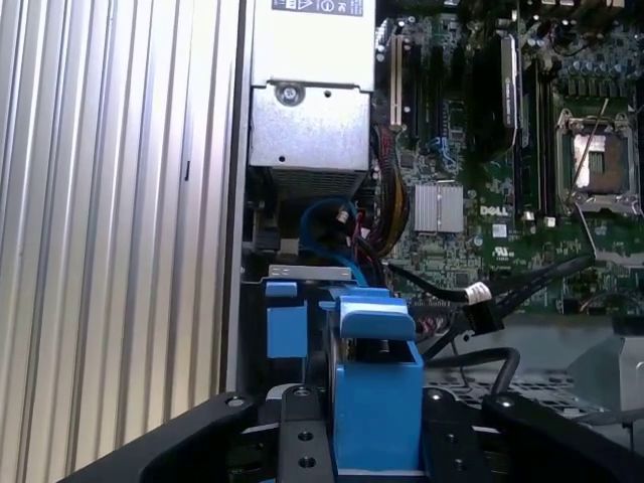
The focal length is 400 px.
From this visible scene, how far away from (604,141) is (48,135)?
0.516 meters

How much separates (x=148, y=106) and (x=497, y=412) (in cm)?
38.3

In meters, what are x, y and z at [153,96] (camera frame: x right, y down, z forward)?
(-0.160, -0.142, 0.374)

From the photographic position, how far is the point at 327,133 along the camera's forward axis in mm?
208

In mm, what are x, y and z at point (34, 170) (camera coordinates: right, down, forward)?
(-263, -69, 359)

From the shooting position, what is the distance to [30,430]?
1.113ft

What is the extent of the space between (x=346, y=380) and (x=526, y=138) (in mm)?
323

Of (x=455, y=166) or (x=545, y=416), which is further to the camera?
(x=455, y=166)

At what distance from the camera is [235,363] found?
19.3 cm

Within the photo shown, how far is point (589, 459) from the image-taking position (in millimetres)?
86

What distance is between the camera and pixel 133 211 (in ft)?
1.190

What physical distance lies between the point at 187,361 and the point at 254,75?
257 millimetres

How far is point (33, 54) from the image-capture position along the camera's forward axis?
369 millimetres

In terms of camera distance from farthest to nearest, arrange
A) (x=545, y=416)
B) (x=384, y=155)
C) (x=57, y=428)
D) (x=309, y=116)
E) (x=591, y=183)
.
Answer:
(x=591, y=183), (x=57, y=428), (x=384, y=155), (x=309, y=116), (x=545, y=416)

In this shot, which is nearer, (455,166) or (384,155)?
(384,155)

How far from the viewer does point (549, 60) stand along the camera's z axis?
1.160ft

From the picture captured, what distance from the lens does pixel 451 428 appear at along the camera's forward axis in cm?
10.0

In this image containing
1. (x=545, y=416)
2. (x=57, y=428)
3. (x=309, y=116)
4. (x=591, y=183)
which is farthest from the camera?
(x=591, y=183)

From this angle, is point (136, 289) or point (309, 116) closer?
point (309, 116)

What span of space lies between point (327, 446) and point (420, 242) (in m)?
0.281

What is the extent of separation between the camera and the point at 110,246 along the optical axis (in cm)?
35.8

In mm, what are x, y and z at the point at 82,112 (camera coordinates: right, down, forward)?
(-224, -125, 367)

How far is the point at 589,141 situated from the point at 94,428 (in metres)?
0.515
